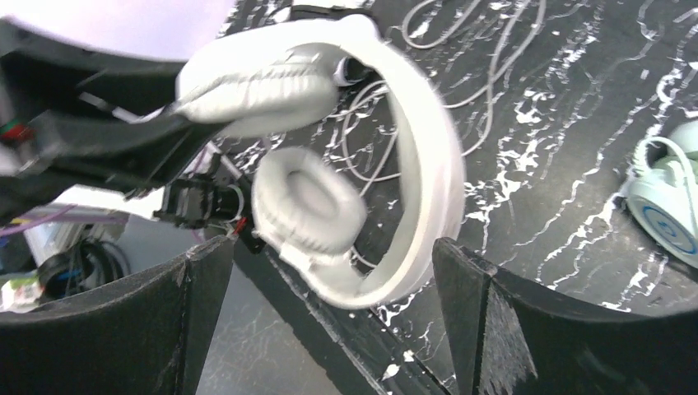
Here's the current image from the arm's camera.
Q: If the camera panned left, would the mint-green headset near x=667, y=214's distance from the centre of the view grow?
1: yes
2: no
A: 1
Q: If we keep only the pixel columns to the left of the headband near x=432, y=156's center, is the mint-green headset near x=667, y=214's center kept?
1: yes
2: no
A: 2
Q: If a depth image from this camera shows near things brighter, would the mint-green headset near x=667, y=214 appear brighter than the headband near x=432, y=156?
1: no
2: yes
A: 1
